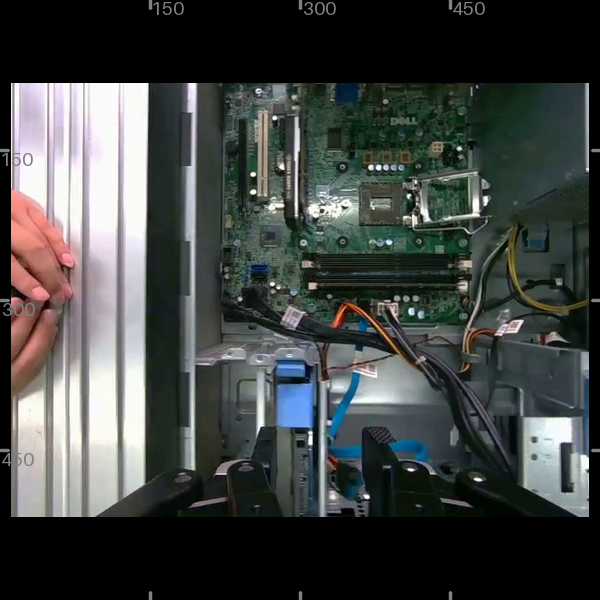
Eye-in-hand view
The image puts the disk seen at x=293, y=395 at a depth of 216 millimeters.
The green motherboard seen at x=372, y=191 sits 355 millimeters from the camera.
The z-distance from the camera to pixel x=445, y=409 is 367 millimeters.
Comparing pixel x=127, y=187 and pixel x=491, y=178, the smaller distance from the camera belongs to pixel x=491, y=178.
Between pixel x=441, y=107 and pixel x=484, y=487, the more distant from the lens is pixel x=441, y=107.
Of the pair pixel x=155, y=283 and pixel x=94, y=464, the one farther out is pixel x=94, y=464.
